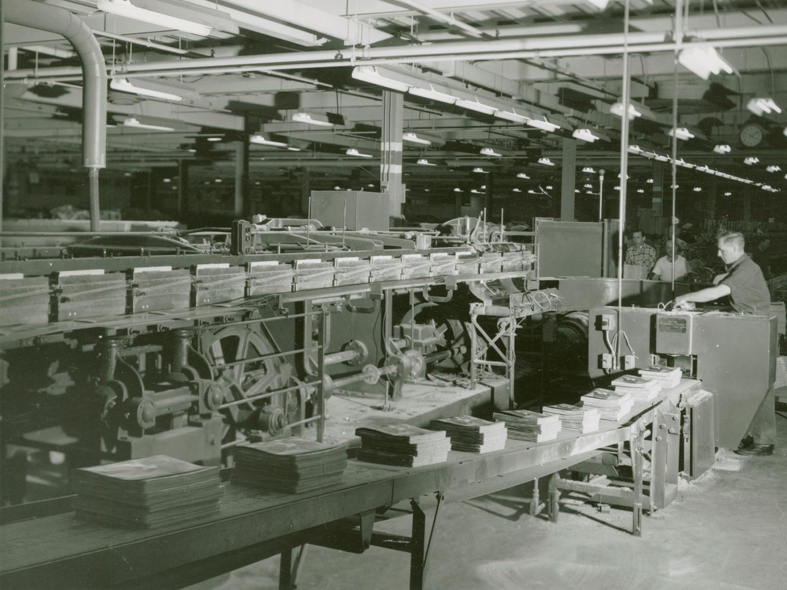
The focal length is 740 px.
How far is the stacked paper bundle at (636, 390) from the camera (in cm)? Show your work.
Edges: (611, 382), (658, 394)
True span ≈ 36.5 cm
Span in pixels = sqrt((658 - 611)^2 + (394 - 382)^2) = 49 px
Distance = focal length * true span / span in pixels = 740 * 36.5 / 49 = 551.2 cm
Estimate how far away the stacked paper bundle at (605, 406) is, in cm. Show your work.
Edges: (580, 399), (631, 409)
True span ≈ 34.7 cm
Span in pixels = sqrt((631 - 580)^2 + (409 - 399)^2) = 52 px
Distance = focal length * true span / span in pixels = 740 * 34.7 / 52 = 493.8 cm
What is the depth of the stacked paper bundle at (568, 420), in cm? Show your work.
Edges: (542, 411), (599, 422)
True span ≈ 35.8 cm
Span in pixels = sqrt((599 - 542)^2 + (422 - 411)^2) = 58 px
Distance = focal length * true span / span in pixels = 740 * 35.8 / 58 = 456.8 cm
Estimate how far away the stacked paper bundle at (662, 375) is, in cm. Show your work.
Edges: (638, 372), (681, 377)
True span ≈ 35.7 cm
Span in pixels = sqrt((681 - 638)^2 + (377 - 372)^2) = 43 px
Distance = focal length * true span / span in pixels = 740 * 35.7 / 43 = 614.4 cm
